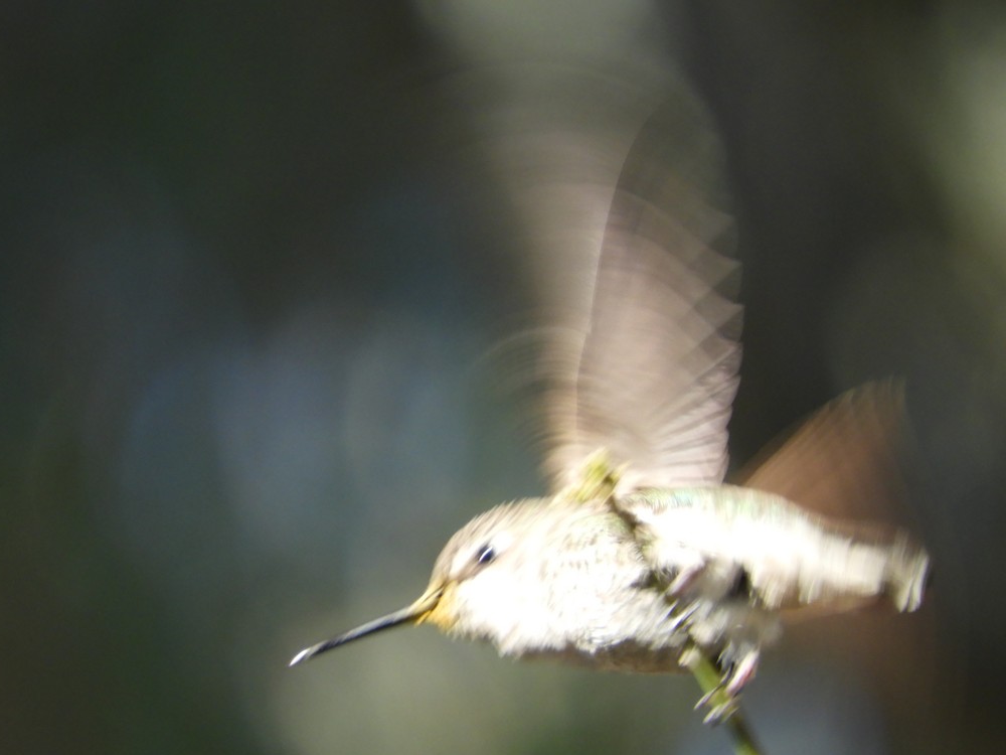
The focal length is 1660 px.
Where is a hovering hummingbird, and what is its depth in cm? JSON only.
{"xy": [657, 436], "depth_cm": 24.3}
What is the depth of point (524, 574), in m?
0.226
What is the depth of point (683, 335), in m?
0.237
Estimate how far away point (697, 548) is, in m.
0.215
